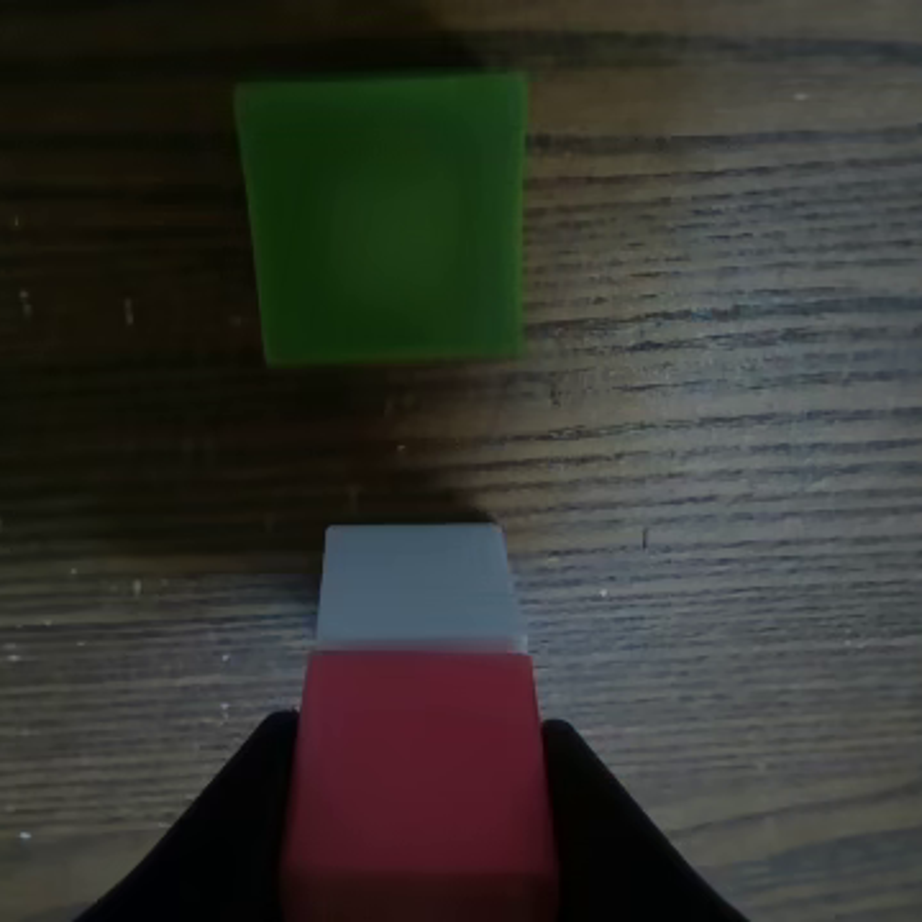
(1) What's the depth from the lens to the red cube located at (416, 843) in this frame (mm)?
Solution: 74
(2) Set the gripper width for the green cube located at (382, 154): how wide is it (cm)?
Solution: 2.5
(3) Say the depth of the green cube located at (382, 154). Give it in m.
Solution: 0.074
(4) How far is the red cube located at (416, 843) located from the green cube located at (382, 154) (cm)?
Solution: 6.2
